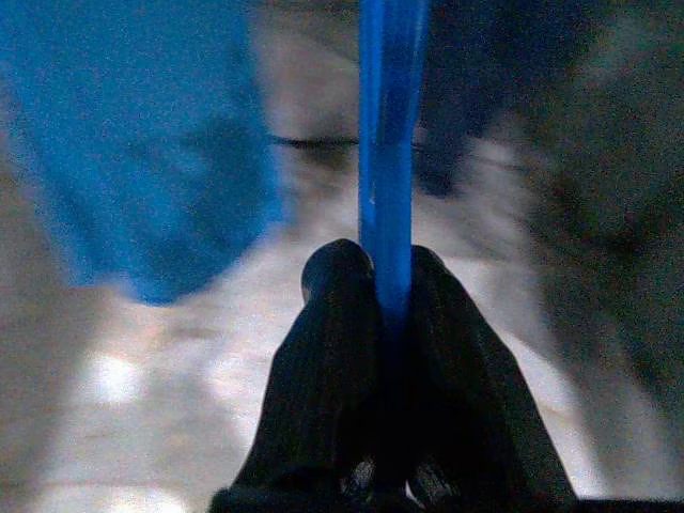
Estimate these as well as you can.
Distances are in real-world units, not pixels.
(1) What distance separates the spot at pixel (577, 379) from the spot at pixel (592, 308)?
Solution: 149 millimeters
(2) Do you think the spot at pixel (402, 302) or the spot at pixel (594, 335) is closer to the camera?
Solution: the spot at pixel (402, 302)
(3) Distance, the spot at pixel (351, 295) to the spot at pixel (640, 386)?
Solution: 922 millimeters
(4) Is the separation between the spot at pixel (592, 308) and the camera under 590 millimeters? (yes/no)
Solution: no
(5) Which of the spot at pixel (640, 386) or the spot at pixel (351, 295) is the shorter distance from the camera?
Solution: the spot at pixel (351, 295)
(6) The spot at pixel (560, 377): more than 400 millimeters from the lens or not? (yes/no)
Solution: yes
